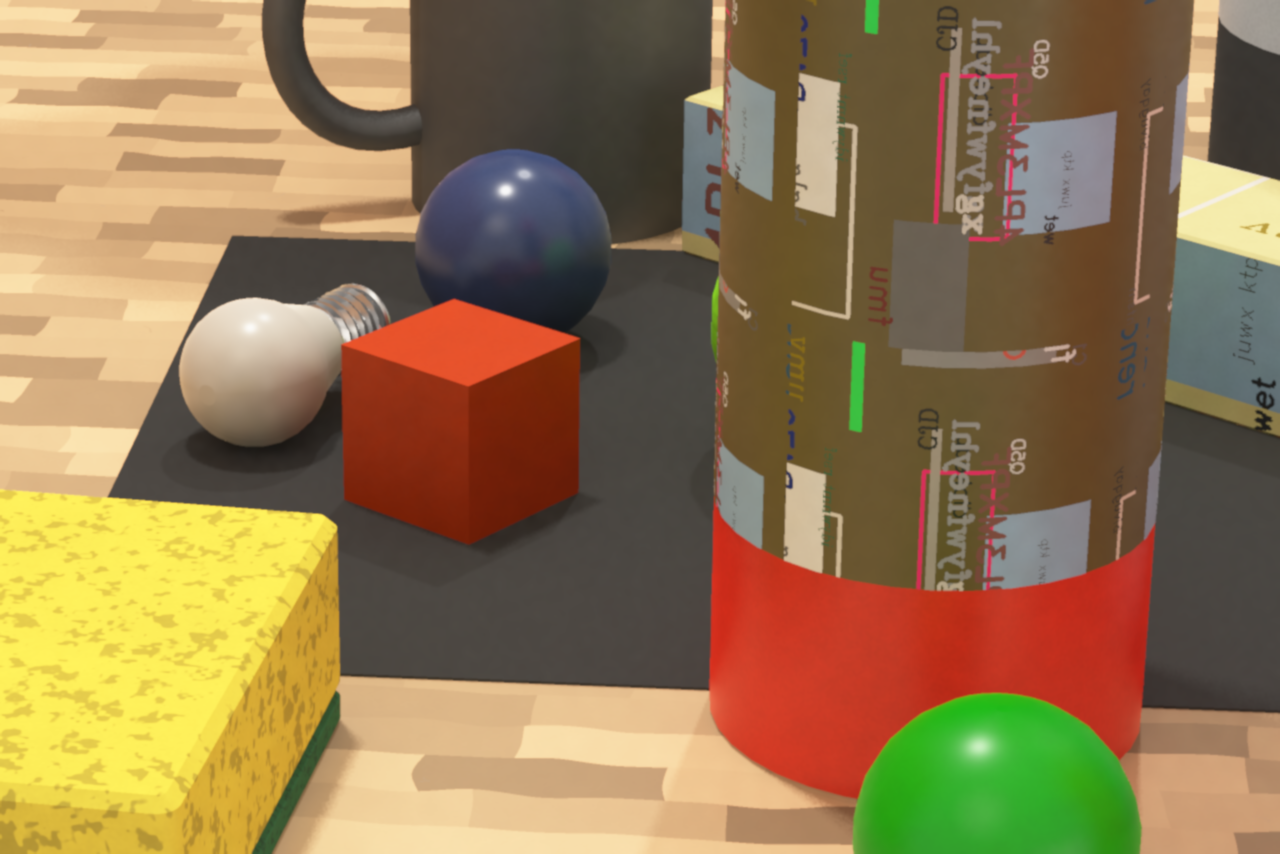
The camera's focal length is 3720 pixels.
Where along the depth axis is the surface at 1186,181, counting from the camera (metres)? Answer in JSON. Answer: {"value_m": 0.803}
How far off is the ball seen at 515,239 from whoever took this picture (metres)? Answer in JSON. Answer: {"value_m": 0.785}
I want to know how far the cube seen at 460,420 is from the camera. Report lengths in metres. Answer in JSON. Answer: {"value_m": 0.707}
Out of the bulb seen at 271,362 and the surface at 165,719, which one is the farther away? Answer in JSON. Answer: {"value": "bulb seen at 271,362"}
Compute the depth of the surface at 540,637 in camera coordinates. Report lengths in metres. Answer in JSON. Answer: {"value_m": 0.678}
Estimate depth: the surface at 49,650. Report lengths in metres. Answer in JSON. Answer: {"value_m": 0.584}
